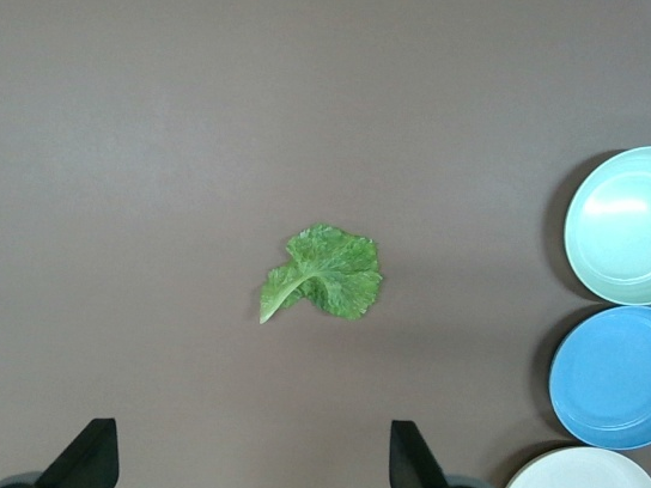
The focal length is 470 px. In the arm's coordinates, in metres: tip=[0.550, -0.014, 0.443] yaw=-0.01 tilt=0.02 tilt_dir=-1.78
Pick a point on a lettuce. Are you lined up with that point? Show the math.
Lettuce: at (333, 267)
Going straight down, the gripper lands at: (276, 284)
Gap right in the picture ≈ 0.073 m
Gap up in the picture ≈ 0.022 m
Picture right, in the arm's axes = (cos(yaw), sin(yaw)) = (cos(-0.01), sin(-0.01)) = (1.000, -0.010)
Picture up, in the arm's axes = (-sin(yaw), cos(yaw)) = (0.010, 1.000)
Move = gap right · picture right + gap up · picture up = 0.073 · (1.000, -0.010) + 0.022 · (0.010, 1.000) = (0.073, 0.021) m
New position = tip + move = (0.550, -0.014) + (0.073, 0.021) = (0.623, 0.007) m
Length of the move = √(0.073² + 0.021²) = 0.076 m
Lined up (within 0.02 m)? 0.076 ≥ 0.02, so no
